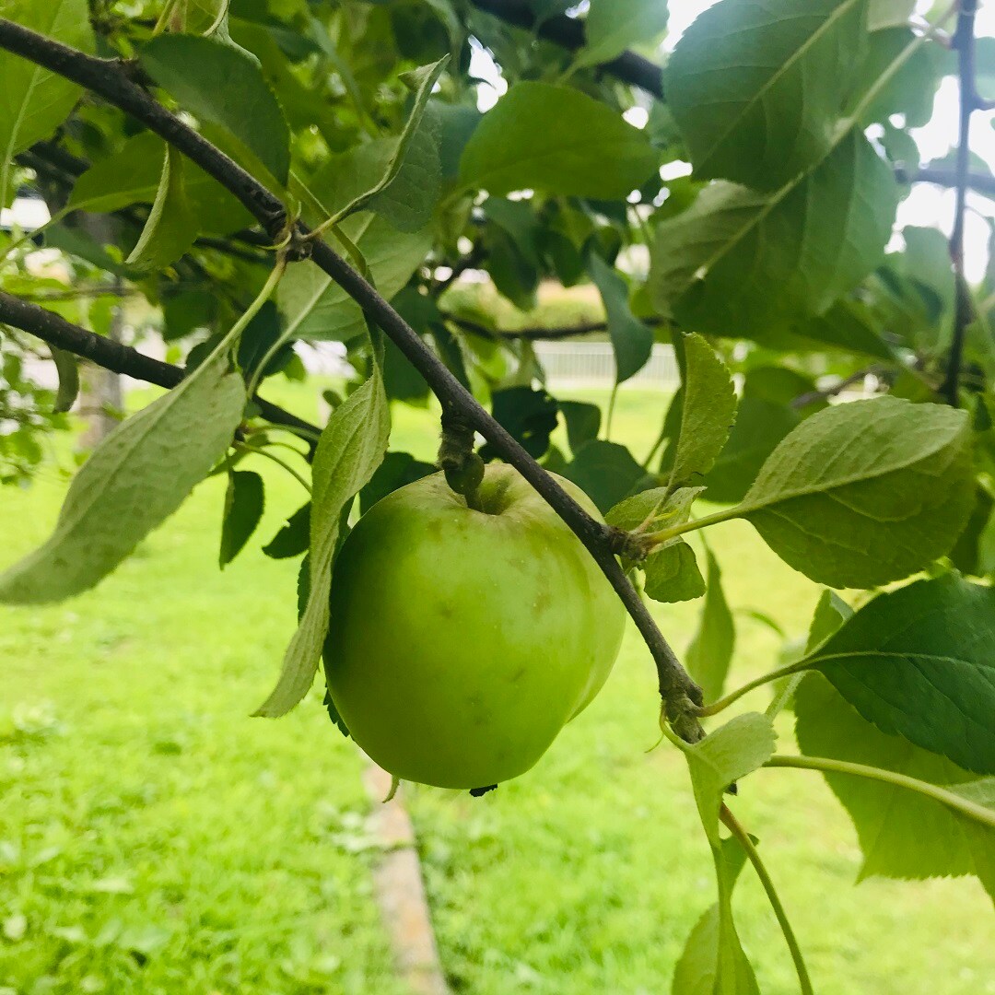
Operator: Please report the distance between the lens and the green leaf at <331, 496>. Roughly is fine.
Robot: Approximately 0.25 meters.
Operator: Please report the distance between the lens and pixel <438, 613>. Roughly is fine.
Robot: Approximately 0.27 meters.
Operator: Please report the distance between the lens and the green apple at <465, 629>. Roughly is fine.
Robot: Approximately 0.27 meters.
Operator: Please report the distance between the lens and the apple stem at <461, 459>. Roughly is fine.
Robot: Approximately 0.29 meters.
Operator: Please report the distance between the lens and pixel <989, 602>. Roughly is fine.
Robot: Approximately 0.28 meters.
